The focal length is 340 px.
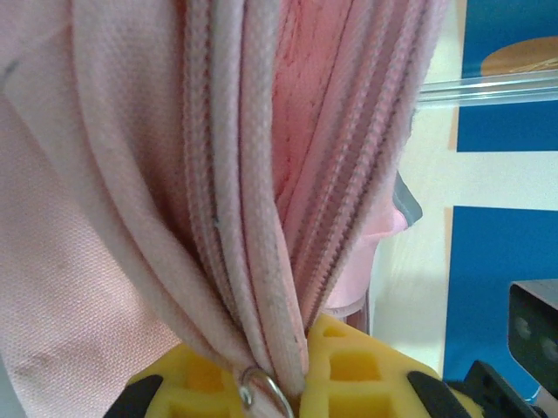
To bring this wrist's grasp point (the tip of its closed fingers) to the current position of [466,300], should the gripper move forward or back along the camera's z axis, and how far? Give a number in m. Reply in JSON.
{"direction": "forward", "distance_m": 0.549}

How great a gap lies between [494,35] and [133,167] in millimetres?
660

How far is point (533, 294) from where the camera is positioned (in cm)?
16.0

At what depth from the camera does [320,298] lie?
73 mm

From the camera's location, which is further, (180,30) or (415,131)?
(415,131)

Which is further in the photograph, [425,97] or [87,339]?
[425,97]

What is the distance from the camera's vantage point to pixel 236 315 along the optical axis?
6.4 centimetres

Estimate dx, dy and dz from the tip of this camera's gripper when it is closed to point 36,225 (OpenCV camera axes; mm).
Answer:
(-71, -29, 4)

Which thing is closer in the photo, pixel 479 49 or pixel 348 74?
pixel 348 74

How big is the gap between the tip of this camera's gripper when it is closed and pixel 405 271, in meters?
0.659

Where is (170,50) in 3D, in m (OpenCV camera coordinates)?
(-0.019, -0.027, 0.060)

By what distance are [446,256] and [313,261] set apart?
0.684 metres

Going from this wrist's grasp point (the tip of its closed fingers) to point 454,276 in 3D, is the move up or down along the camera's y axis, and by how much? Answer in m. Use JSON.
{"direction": "down", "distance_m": 0.100}

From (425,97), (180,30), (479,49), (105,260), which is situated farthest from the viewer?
(425,97)

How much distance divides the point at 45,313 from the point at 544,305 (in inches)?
7.77

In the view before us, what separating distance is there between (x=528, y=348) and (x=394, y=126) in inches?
6.64

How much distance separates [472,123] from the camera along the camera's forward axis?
2.266 feet

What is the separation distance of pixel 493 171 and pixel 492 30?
258mm

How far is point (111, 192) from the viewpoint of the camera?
6.2 centimetres

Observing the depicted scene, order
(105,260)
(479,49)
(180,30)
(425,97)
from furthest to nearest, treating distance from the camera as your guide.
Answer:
(425,97)
(479,49)
(105,260)
(180,30)

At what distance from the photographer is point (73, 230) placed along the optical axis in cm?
10.0

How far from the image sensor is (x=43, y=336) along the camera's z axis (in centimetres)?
10.1

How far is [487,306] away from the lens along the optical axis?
62.7cm

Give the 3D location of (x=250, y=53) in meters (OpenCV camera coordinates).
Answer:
(-0.005, -0.024, 0.054)

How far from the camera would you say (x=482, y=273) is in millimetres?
640

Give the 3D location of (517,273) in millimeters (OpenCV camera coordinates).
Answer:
(432, 120, 617)

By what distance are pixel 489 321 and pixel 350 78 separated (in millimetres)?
708
